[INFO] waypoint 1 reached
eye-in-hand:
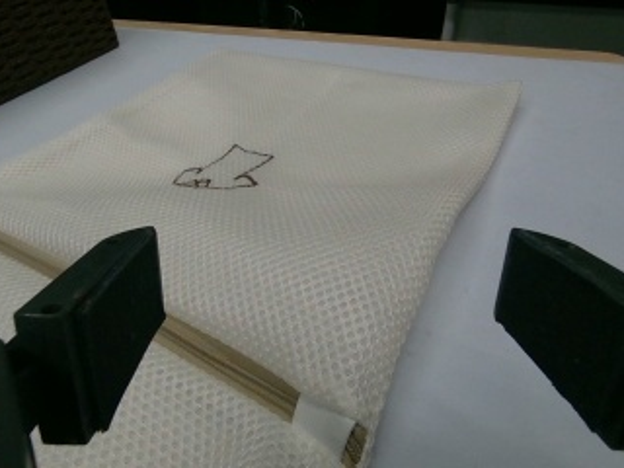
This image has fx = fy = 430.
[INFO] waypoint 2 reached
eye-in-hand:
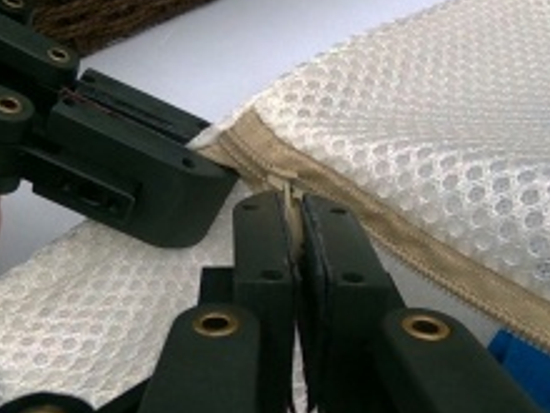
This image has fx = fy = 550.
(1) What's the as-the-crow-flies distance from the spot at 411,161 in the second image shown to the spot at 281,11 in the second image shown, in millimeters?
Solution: about 219 millimetres
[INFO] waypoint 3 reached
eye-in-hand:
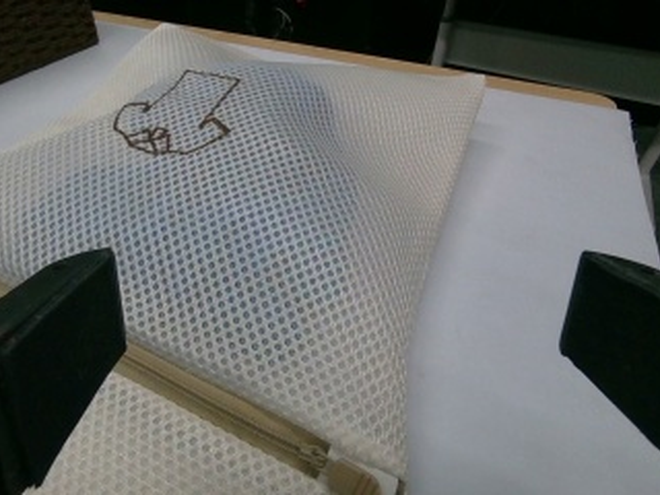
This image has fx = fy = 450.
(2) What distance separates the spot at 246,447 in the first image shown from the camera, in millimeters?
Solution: about 149 millimetres
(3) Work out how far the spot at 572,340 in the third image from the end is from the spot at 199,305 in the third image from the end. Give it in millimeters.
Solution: about 138 millimetres
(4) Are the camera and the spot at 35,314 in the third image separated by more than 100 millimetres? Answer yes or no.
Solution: no
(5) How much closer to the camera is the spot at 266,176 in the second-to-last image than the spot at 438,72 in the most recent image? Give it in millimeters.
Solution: 350 millimetres
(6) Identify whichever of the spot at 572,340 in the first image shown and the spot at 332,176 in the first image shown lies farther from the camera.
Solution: the spot at 332,176 in the first image shown
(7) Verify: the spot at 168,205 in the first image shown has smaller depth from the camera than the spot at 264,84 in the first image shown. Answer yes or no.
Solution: yes
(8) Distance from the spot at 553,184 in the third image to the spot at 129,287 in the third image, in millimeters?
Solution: about 275 millimetres
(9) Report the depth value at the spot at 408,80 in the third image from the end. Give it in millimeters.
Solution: about 360 millimetres
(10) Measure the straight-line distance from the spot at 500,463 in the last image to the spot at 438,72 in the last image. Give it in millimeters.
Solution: about 402 millimetres
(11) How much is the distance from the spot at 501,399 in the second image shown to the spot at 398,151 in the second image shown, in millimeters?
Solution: about 56 millimetres
